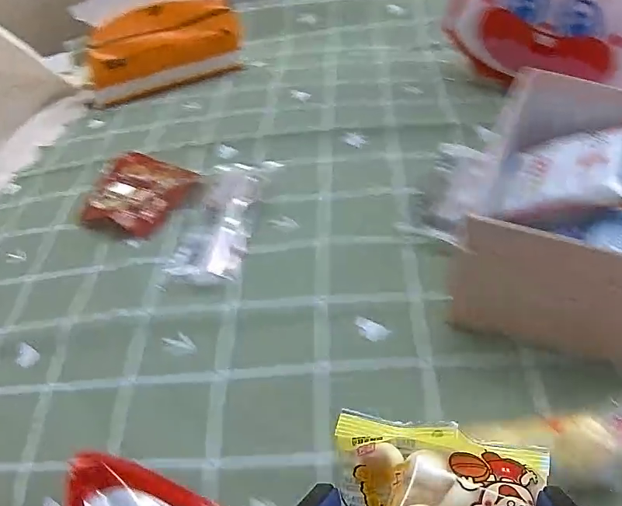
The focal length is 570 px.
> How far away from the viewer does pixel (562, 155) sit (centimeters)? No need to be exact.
Roughly 35 cm.
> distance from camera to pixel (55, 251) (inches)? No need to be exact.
Roughly 15 in.
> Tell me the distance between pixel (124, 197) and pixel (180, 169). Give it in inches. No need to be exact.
Roughly 2 in.
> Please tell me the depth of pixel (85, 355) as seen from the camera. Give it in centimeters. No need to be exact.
Roughly 30 cm.
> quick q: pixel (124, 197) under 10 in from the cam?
No.
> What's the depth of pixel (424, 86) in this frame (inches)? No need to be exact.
Roughly 20 in.
